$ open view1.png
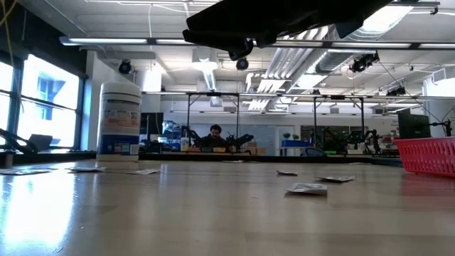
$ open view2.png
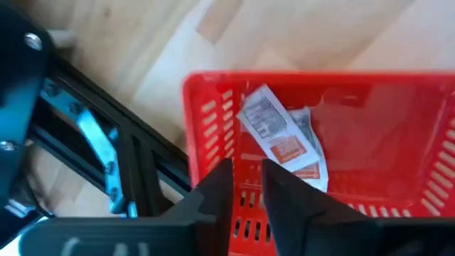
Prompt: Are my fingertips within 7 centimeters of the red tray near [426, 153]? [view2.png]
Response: No

